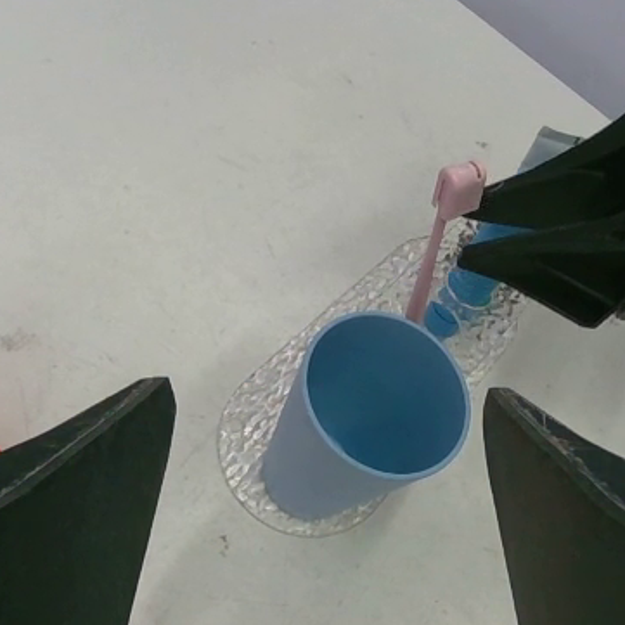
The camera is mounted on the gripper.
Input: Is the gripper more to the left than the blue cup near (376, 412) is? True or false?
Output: True
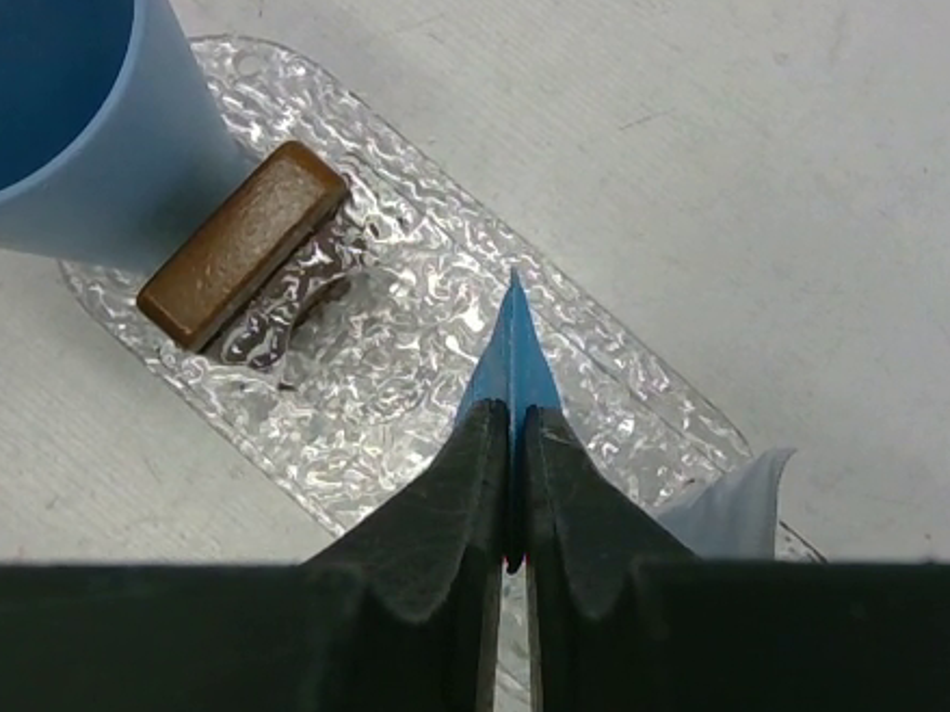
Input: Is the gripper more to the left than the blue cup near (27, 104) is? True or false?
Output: False
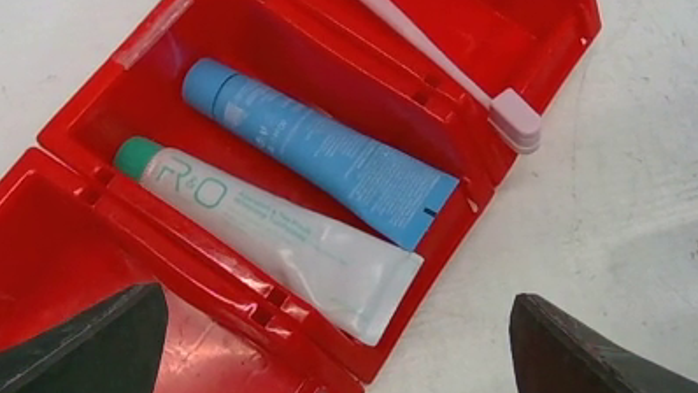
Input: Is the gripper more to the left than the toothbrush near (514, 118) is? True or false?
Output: True
